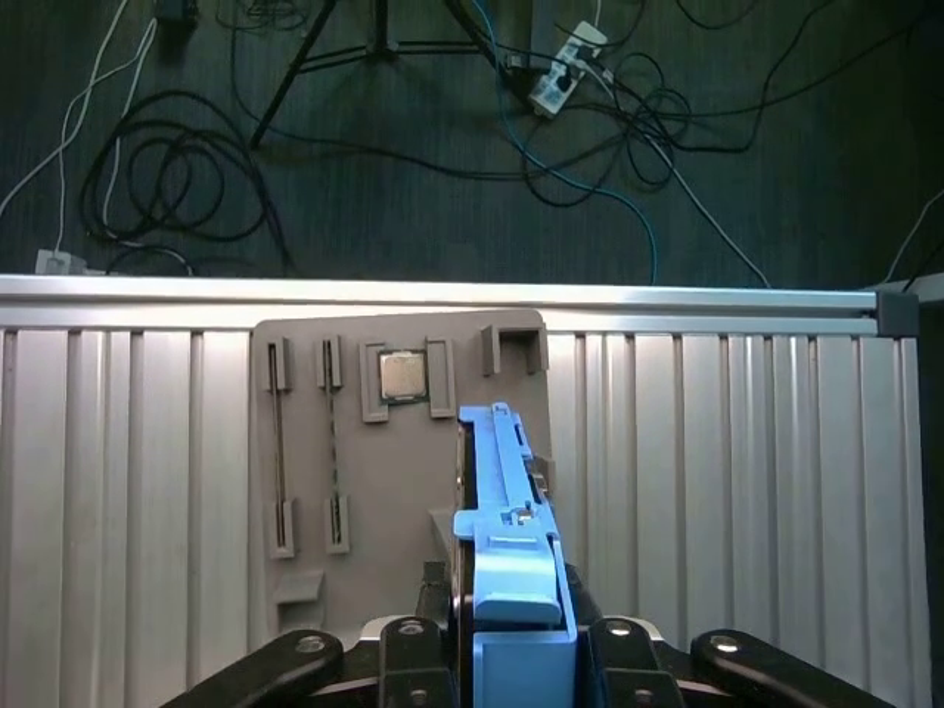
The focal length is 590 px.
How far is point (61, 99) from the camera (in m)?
1.20
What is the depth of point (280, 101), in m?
1.20
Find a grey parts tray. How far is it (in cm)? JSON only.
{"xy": [356, 401], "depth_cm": 40.7}
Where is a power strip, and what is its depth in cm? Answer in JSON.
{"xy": [555, 87], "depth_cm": 134.0}
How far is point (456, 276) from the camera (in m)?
1.30
